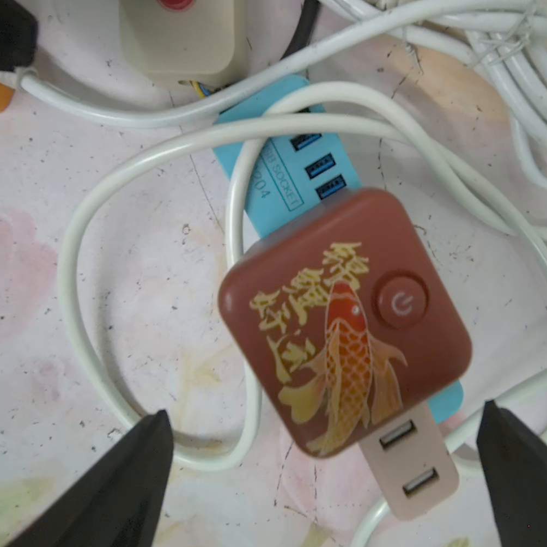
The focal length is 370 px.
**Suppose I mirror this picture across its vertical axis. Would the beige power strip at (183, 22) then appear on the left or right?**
right

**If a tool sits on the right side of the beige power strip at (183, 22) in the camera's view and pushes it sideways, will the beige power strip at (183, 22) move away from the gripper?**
yes

